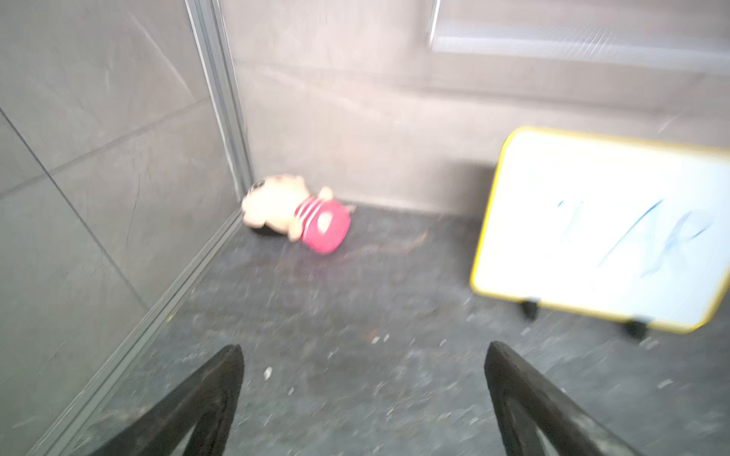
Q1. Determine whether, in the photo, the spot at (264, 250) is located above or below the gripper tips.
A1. above

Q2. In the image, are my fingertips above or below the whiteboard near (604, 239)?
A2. below

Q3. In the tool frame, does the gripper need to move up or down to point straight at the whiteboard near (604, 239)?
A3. down

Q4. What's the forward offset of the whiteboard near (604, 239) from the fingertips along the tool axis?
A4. approximately 21.3 centimeters

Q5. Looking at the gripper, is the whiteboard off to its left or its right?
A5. right

